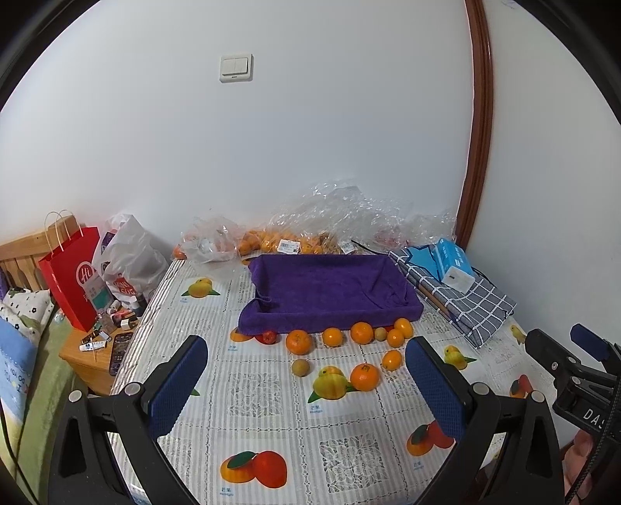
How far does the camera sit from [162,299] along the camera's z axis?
0.453 meters

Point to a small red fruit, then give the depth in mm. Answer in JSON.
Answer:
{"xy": [269, 337], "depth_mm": 385}

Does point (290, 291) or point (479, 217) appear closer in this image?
point (290, 291)

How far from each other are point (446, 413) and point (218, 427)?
0.297 meters

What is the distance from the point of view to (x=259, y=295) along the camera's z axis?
0.448 metres

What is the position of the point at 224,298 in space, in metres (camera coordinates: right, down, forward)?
(-0.172, 0.060, 0.479)

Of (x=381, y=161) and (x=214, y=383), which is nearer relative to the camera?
(x=214, y=383)

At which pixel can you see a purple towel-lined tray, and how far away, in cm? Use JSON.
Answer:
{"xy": [330, 289], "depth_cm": 52.0}

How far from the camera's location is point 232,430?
25.2cm

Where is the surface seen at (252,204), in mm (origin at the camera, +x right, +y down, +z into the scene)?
(-158, -190, 668)

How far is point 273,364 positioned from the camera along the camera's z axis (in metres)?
0.354

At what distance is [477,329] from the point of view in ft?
1.251

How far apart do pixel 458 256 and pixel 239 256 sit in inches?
23.11

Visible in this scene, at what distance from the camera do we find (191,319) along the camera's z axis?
16.45 inches

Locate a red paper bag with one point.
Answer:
(74,280)

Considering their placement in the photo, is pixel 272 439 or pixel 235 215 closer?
pixel 272 439

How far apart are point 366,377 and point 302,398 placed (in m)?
0.096

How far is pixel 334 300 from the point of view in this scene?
49.0cm

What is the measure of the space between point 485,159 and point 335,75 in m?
0.570

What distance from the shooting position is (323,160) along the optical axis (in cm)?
62.7
